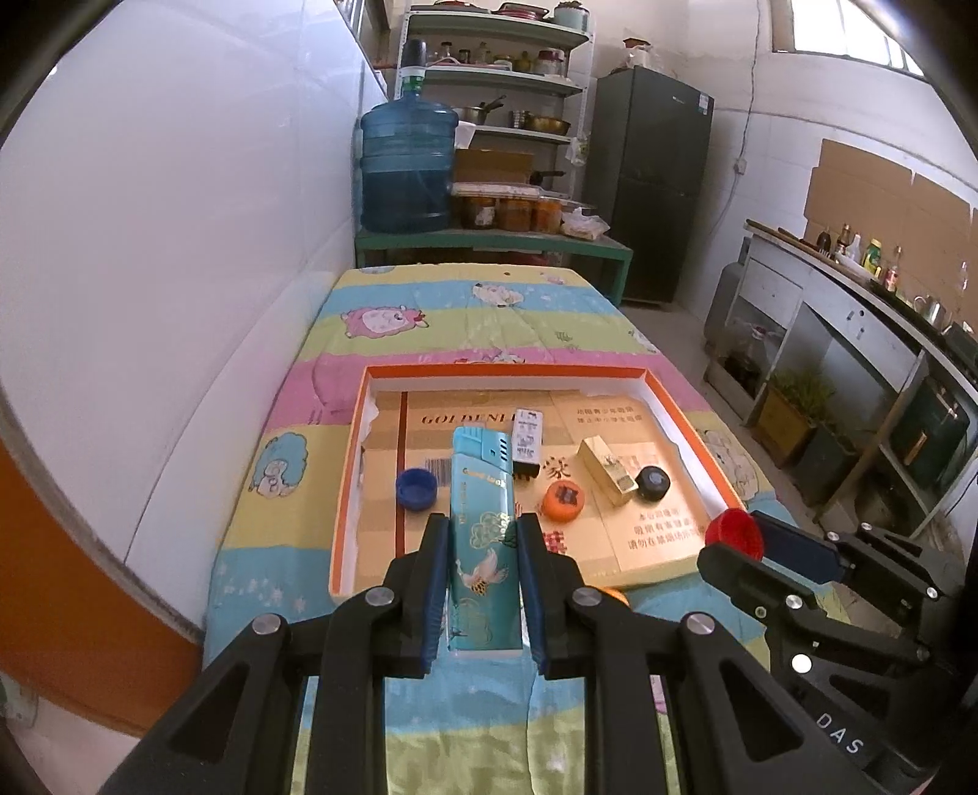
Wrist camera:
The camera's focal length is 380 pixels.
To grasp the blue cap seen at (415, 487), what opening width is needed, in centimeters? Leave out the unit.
2.9
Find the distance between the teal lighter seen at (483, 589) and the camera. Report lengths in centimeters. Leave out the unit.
10.5
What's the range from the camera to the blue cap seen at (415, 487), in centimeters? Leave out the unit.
26.3
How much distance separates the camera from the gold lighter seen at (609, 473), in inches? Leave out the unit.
11.0
